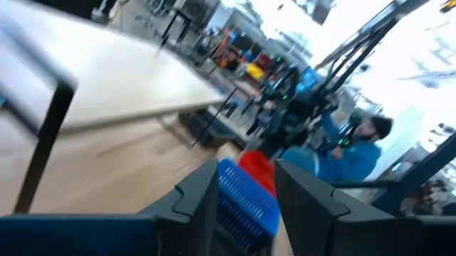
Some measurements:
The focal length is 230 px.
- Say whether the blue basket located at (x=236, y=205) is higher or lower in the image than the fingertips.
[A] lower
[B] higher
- [A] lower
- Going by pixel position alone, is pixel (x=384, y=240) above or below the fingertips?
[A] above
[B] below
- [B] below
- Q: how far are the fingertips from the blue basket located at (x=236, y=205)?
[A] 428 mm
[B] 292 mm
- [B] 292 mm
